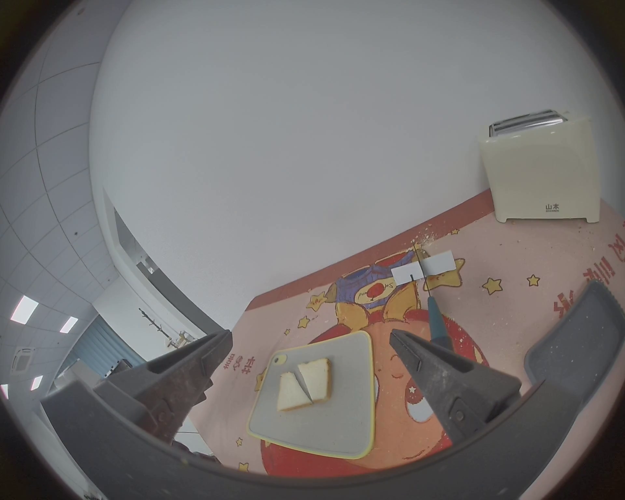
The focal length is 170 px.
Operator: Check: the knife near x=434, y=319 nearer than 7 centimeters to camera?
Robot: No
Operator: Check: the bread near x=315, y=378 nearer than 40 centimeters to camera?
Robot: Yes
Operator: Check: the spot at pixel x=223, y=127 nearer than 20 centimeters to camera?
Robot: No
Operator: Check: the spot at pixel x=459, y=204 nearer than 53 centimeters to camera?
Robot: Yes
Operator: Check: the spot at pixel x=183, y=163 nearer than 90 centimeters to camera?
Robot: Yes
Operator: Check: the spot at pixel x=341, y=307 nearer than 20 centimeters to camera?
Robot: No
